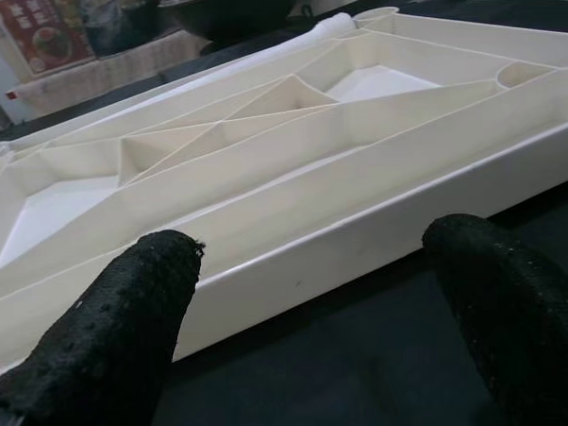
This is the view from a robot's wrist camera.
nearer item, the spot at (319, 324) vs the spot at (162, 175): spot at (319, 324)
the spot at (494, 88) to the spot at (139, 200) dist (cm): 20.4
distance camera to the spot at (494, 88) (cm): 20.0
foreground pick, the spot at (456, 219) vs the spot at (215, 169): spot at (456, 219)
